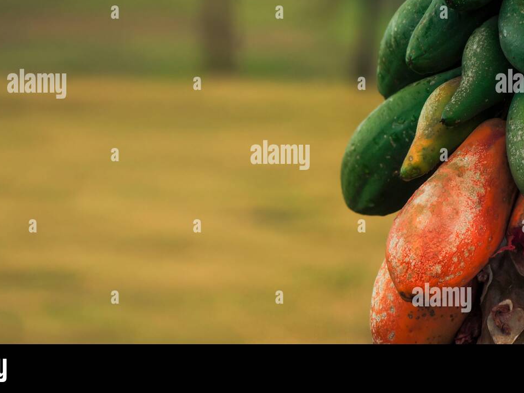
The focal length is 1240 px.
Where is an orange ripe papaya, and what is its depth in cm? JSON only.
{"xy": [454, 215], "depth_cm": 130.9}
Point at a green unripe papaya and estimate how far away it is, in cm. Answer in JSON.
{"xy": [386, 151], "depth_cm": 152.4}
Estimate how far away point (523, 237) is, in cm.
133.9
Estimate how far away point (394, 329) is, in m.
1.444
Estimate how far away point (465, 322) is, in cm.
145.2
